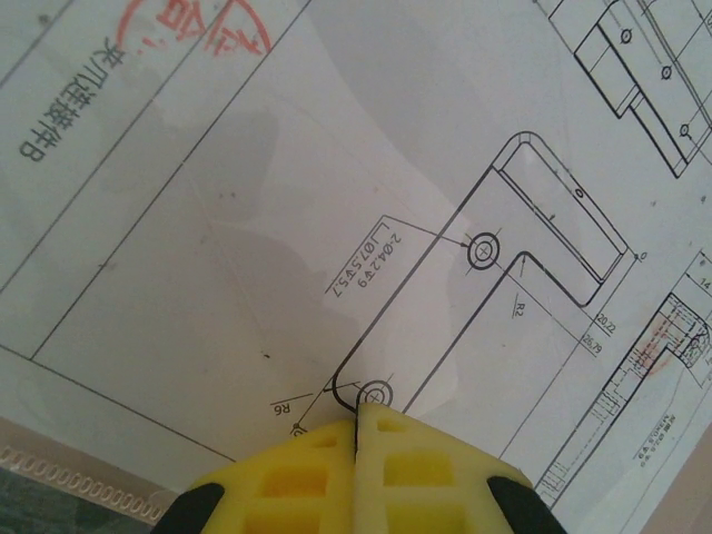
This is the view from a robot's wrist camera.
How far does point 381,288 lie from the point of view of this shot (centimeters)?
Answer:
9
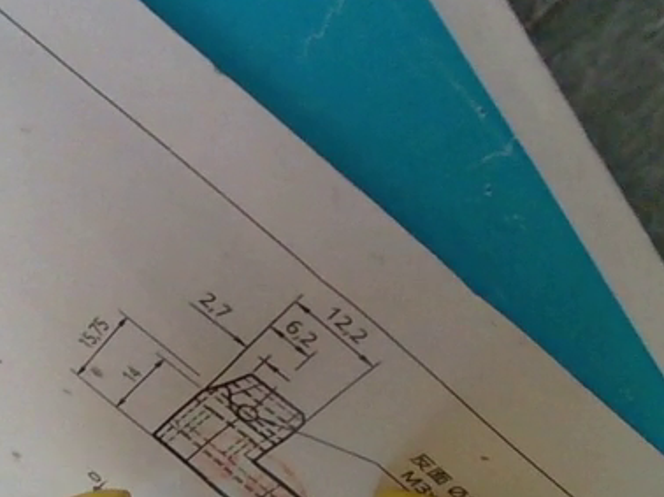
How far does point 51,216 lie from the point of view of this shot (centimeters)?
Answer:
8
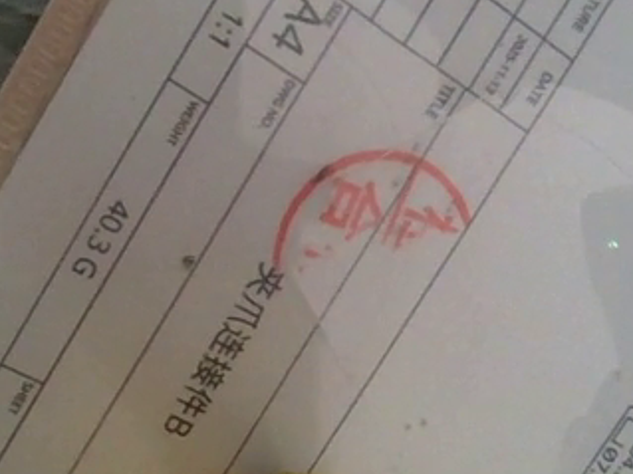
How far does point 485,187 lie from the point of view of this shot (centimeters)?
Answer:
9
